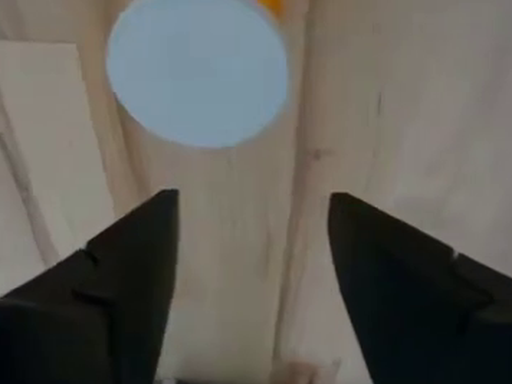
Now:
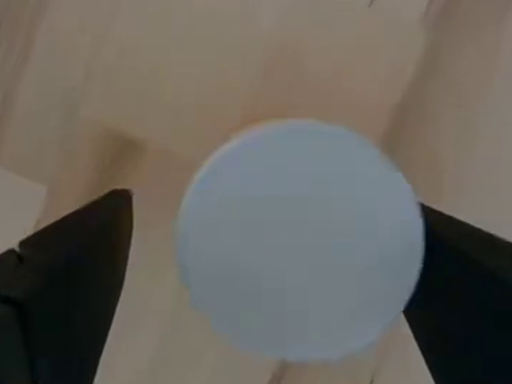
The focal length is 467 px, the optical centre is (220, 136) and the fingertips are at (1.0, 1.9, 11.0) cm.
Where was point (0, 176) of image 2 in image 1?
[41, 48]
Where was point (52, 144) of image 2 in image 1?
[58, 11]
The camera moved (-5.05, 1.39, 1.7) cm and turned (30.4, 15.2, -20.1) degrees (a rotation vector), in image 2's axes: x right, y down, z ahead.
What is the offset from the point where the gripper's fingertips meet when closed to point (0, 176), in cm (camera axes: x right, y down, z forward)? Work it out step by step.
Match in image 1: (41, 48)
Lens distortion: small
Without the rotation = (41, 48) rotated by (-30.4, -15.2, 20.1) degrees = (-119, 213)
Disparity in x = -119 - 0 = -119 px
Pixels from centre = -119 - 220 = -339 px
Depth = (focal length * move right - pixels from centre * move ahead) / disparity = (467 * (-5.05) - (-339) * 1.7) / (-119) = (-2358.35 - (-576.3)) / (-119) = -1782.05 / (-119) = 15.0 cm
Right of the camera = (x - centre x) * depth / focal length = (0 - 220) * 15.0 / 467 = -7.1 cm
Down from the camera = (y - centre y) * depth / focal length = (176 - 136) * 15.0 / 467 = 1.3 cm
Offset = (right, down, depth) - fingertips = (-7.1, 1.3, 15.0) - (1.0, 1.9, 11.0) = (-8.1, -0.6, 4.0) cm
Is that point where the fingertips would close? no
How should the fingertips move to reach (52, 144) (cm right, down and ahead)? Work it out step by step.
Match in image 1: (58, 11)
Lens distortion: small
Without the rotation = (58, 11) rotated by (-30.4, -15.2, 20.1) degrees = (-75, 183)
Disparity in x = -75 - 52 = -127 px
Pixels from centre = -75 - 220 = -295 px
Depth = (focal length * move right - pixels from centre * move ahead) / disparity = (467 * (-5.05) - (-295) * 1.7) / (-127) = (-2358.35 - (-501.5)) / (-127) = -1856.85 / (-127) = 14.6 cm
Right of the camera = (x - centre x) * depth / focal length = (52 - 220) * 14.6 / 467 = -5.3 cm
Down from the camera = (y - centre y) * depth / focal length = (144 - 136) * 14.6 / 467 = 0.3 cm
Offset = (right, down, depth) - fingertips = (-5.3, 0.3, 14.6) - (1.0, 1.9, 11.0) = (-6.3, -1.6, 3.6) cm
Is that point where the fingertips would close? no
